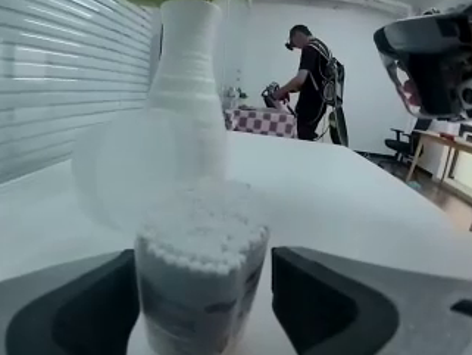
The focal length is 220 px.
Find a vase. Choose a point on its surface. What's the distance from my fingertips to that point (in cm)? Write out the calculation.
Where the fingertips would meet: at (222, 250), depth ≈ 11.0 cm
Vase: at (184, 87), depth ≈ 19.0 cm
Ahead = object depth - fingertip depth = 19.0 - 11.0 = 8.0 cm
Right of the fingertips ≈ -2.7 cm
Down from the fingertips ≈ -10.6 cm
Distance = √(ahead² + right² + down²) = √(8.0² + (-2.7)² + (-10.6)²) = 13.6 cm
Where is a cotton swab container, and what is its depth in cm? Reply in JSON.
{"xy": [200, 246], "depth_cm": 6.5}
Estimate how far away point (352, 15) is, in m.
3.202
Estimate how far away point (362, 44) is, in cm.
326.2
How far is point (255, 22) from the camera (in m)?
3.541
